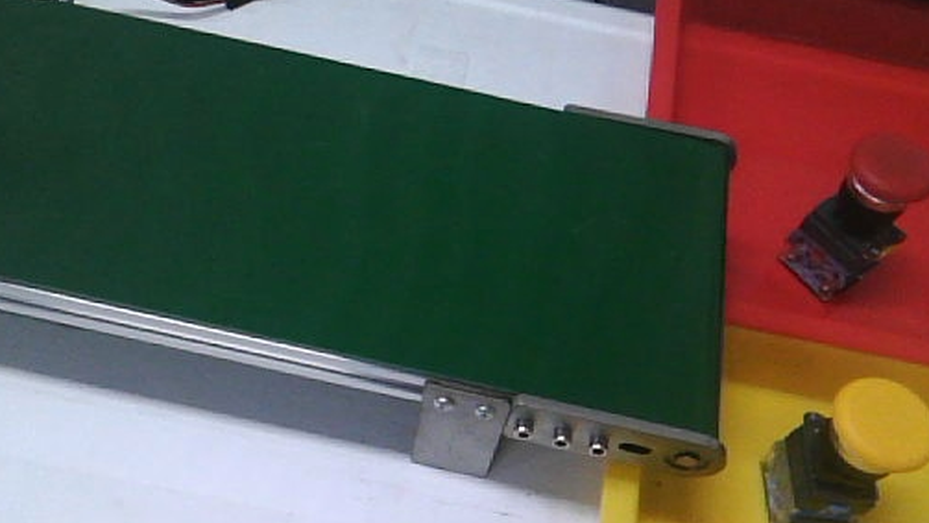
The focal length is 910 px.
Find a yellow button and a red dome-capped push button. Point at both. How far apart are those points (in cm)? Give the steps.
Yellow button: at (885, 427), depth ≈ 33.1 cm
Red dome-capped push button: at (892, 170), depth ≈ 39.2 cm
Gap across the image ≈ 11.1 cm
Depth gap = 39.2 - 33.1 = 6.1 cm
Straight-line distance = √(gap across the image² + depth gap²) = √(11.1² + 6.1²) = 12.7 cm
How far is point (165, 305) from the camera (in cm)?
34.0
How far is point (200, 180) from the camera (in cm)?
37.1
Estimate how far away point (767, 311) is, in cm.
41.0
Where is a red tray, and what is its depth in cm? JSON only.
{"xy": [798, 63], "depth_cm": 54.0}
